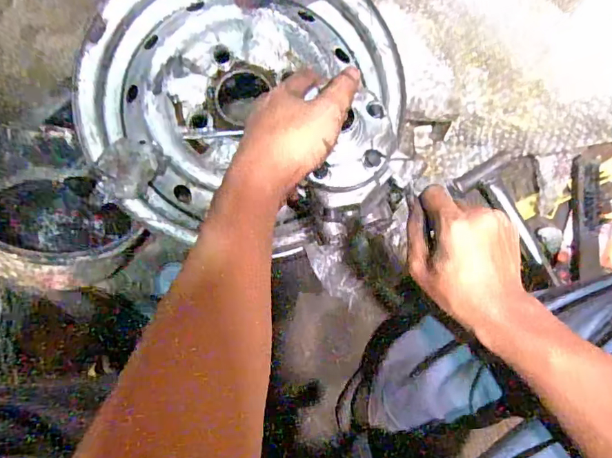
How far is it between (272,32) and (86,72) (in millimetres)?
208

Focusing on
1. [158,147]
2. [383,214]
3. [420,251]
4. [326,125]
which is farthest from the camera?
[158,147]

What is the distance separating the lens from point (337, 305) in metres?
0.66

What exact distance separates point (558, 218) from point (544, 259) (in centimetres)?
7.0

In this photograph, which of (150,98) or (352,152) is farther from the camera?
(150,98)

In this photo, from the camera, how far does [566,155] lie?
0.68 metres

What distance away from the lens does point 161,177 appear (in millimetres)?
548

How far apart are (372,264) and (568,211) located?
0.29 m

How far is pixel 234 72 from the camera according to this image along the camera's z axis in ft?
1.89

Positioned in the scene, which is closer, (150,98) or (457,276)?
(457,276)

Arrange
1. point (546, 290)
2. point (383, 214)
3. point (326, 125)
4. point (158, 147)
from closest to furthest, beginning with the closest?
1. point (326, 125)
2. point (383, 214)
3. point (158, 147)
4. point (546, 290)

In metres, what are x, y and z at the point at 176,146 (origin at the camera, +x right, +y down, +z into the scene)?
(-0.141, -0.090, 0.552)

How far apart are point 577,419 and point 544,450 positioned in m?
0.07

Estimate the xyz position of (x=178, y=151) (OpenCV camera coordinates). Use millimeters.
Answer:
(-140, -85, 551)

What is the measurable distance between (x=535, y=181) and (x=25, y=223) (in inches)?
26.16

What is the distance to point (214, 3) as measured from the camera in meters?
0.57

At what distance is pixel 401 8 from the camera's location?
0.62 metres

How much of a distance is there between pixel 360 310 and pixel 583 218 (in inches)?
13.41

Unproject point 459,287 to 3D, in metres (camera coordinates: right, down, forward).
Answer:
(0.119, 0.045, 0.368)

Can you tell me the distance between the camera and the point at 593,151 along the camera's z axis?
68.6 cm

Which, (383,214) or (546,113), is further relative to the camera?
(546,113)

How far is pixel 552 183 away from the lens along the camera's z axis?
67.9cm

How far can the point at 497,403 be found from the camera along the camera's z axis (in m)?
0.46
